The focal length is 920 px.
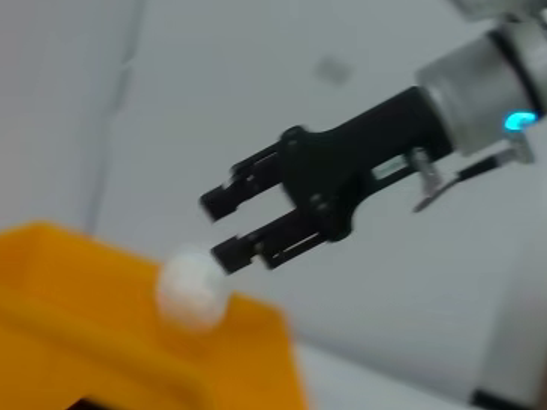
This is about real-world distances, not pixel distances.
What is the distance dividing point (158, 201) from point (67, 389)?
0.449m

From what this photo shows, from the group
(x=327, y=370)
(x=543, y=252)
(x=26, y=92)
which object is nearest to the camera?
(x=26, y=92)

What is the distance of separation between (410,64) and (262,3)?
0.487ft

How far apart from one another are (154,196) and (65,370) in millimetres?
450

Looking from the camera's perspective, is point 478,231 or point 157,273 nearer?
point 157,273

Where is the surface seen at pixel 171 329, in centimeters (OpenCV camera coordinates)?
(-6.7, 8.1, 59.6)

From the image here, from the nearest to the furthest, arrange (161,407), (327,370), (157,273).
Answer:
(161,407), (157,273), (327,370)

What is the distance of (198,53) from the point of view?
88.4 centimetres

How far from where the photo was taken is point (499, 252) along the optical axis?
0.859 m

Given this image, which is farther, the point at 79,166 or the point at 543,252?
the point at 543,252

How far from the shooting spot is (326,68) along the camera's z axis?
862mm

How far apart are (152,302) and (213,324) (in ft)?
0.159

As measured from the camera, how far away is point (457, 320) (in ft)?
2.878

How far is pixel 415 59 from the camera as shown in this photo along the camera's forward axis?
0.844 meters

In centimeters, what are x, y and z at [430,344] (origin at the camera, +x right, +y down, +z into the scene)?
(14.6, 13.1, 88.6)

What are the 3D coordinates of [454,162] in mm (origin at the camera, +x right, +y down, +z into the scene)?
(163, -39, 850)

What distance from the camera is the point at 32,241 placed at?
609 millimetres

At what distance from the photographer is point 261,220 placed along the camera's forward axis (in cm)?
90.0

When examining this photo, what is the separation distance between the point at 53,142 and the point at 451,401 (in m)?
0.443

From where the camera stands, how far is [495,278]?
0.864 meters

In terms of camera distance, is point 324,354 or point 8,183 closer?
point 8,183

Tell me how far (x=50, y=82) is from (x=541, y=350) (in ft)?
7.669

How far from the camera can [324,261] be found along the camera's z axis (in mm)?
894
